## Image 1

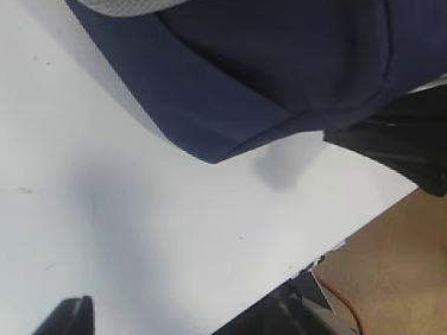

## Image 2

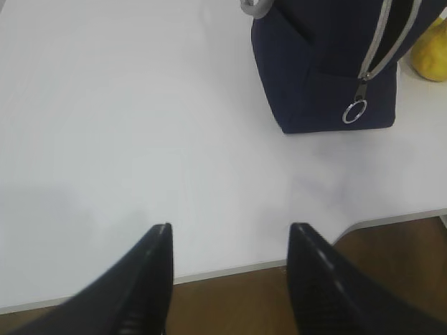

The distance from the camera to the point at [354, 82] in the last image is 359 mm.
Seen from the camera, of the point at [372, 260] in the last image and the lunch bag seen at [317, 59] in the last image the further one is the point at [372, 260] in the last image.
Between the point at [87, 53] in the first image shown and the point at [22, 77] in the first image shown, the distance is 41 mm.
